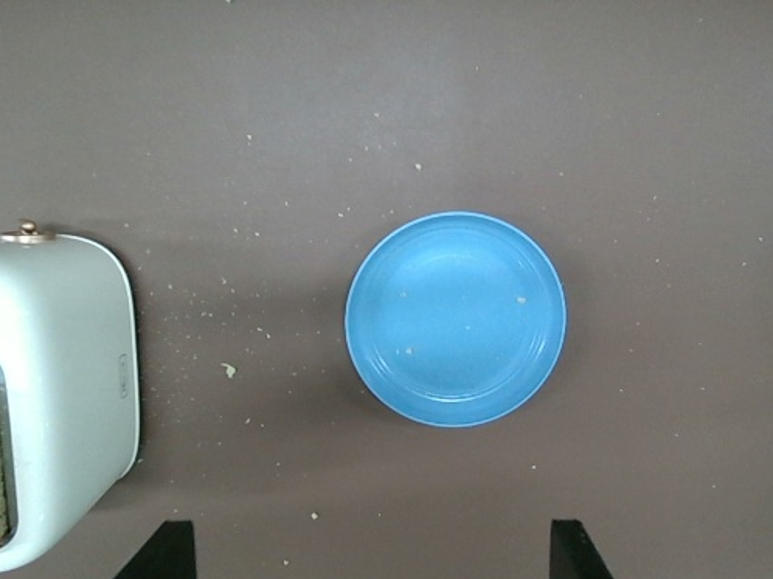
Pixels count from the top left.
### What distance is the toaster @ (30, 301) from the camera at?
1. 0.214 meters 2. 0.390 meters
2. 0.390 meters

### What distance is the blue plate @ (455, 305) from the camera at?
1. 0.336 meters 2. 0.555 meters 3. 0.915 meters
2. 0.555 meters

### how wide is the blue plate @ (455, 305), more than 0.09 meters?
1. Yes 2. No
1. Yes

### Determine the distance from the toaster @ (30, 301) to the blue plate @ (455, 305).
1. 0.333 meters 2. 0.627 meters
1. 0.333 meters

